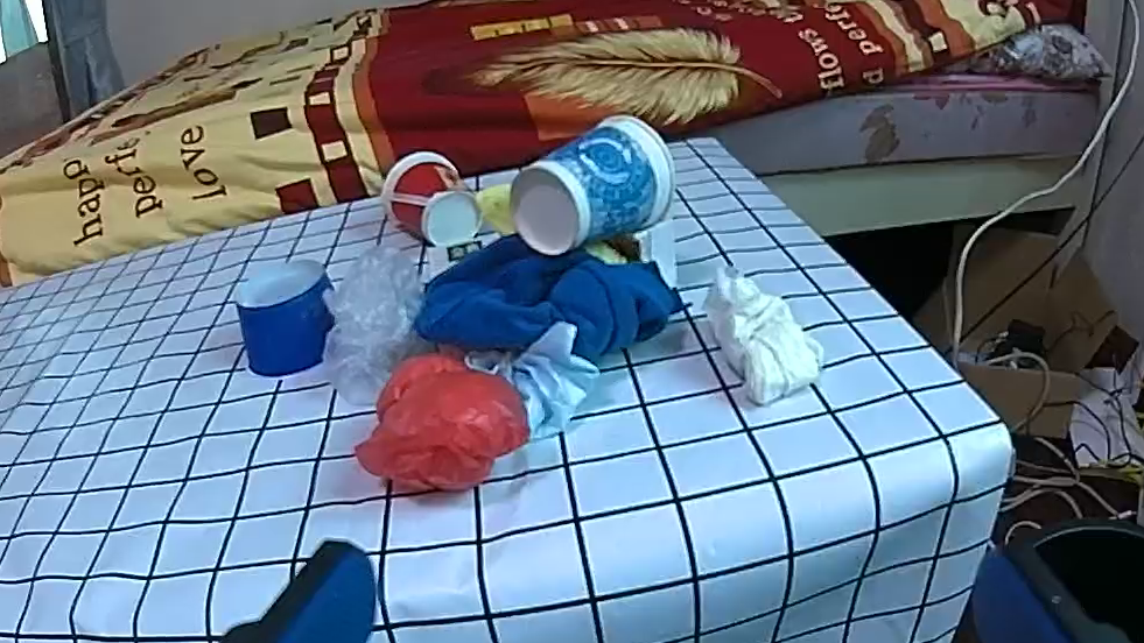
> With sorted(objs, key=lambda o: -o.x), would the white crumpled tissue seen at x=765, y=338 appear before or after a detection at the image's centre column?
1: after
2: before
2: before
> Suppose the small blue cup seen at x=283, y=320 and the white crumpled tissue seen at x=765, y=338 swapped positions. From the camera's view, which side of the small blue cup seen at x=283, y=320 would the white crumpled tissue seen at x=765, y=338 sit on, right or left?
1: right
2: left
2: left
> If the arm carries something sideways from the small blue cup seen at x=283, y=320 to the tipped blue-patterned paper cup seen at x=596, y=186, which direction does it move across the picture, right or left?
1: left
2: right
2: right
